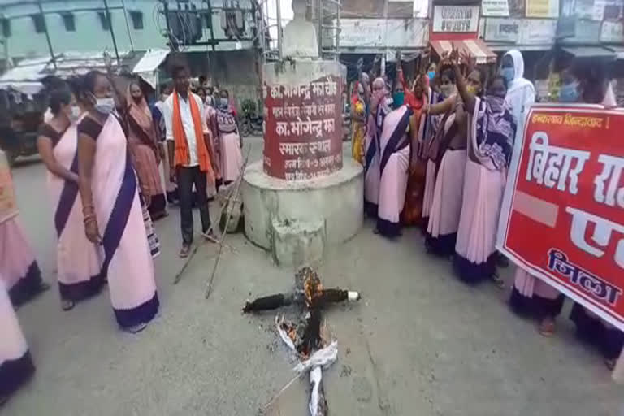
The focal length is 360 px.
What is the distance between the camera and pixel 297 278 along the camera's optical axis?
3008mm

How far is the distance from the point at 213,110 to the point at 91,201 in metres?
3.87

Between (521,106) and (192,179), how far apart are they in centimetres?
350

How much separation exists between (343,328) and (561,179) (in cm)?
183

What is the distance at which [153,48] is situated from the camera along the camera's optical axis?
16594 millimetres

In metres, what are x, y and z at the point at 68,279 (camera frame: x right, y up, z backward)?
(-2.12, -0.63, -3.12)

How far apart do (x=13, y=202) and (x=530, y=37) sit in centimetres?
2049

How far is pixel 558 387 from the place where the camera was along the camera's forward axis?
2182 millimetres

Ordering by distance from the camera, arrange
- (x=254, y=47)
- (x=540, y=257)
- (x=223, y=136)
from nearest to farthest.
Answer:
(x=540, y=257) < (x=223, y=136) < (x=254, y=47)

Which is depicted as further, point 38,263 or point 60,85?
point 38,263

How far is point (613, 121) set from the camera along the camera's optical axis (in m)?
2.02

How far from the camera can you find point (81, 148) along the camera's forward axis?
2.41 metres

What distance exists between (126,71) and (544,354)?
13627mm

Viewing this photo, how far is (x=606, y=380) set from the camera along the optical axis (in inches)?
86.8

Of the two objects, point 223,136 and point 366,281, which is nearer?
point 366,281

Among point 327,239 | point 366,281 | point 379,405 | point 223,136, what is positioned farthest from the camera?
point 223,136

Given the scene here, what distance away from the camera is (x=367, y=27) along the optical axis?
15789 mm

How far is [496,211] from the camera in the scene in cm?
298

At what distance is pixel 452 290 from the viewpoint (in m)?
3.20

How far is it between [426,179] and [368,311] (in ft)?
5.91

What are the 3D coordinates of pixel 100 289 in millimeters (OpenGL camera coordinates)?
(-1994, -769, -3379)

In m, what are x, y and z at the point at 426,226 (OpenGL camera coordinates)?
(1.33, -0.21, -4.17)

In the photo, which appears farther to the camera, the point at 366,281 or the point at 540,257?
the point at 366,281
